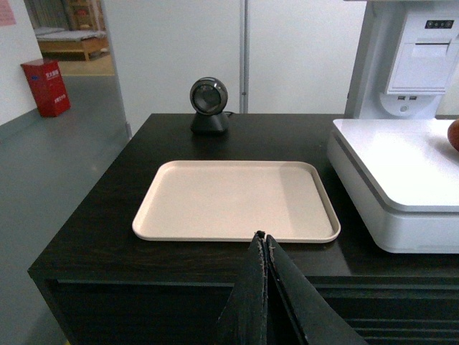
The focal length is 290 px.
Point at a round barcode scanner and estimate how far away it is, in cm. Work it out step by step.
Location: (208, 93)
Endpoints: (208, 77), (210, 134)
Apparent span = sqrt((210 - 208)**2 + (134 - 77)**2) = 57 px
Actual span ~ 13.6 cm
Depth = focal length * actual span / apparent span = 290 * 13.6 / 57 = 69.2 cm
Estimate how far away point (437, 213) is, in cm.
34.3
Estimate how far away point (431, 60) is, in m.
0.549
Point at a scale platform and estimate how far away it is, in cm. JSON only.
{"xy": [409, 223], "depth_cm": 34.4}
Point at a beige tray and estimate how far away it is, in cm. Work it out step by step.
Location: (198, 200)
Endpoints: (144, 199), (329, 202)
Apparent span = sqrt((329 - 144)**2 + (202 - 199)**2) = 185 px
Actual span ~ 30.3 cm
Depth = focal length * actual span / apparent span = 290 * 30.3 / 185 = 47.5 cm
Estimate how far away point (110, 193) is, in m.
0.513
